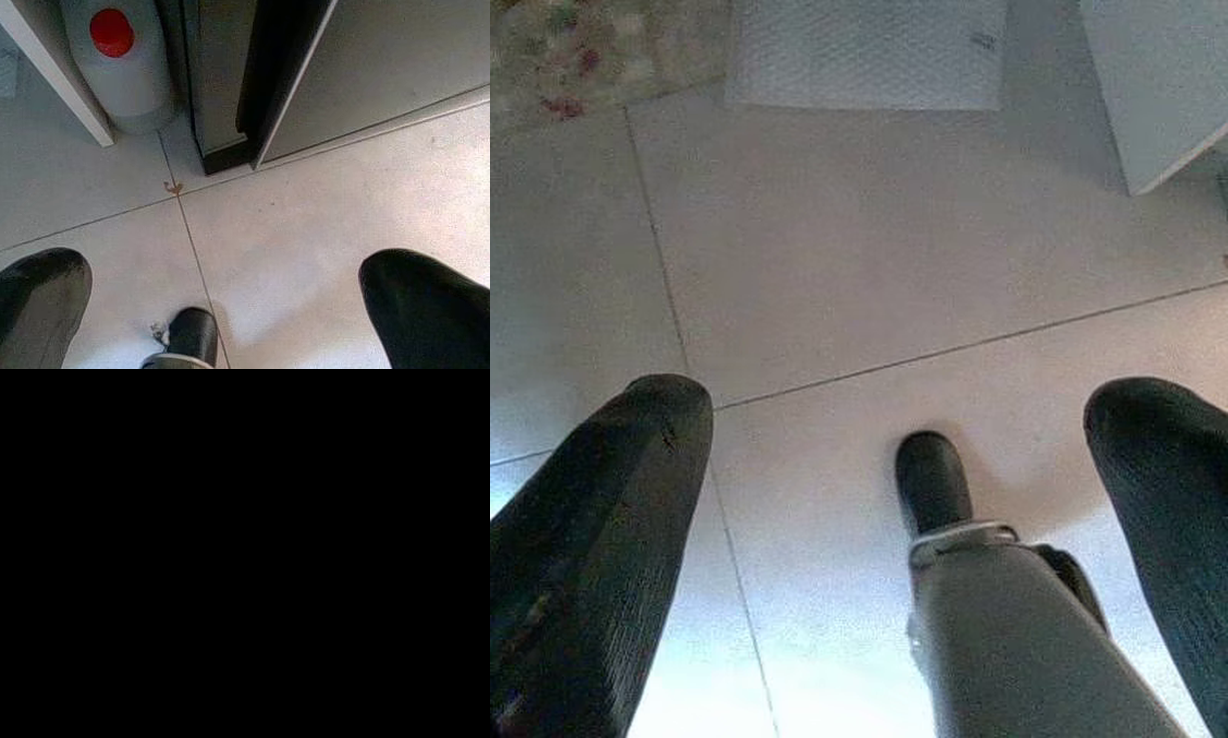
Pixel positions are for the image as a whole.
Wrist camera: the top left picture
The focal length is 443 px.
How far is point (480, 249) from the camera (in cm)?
64.9
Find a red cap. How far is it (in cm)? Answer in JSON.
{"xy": [117, 46], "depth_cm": 46.3}
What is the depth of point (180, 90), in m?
0.62
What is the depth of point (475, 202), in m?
0.66
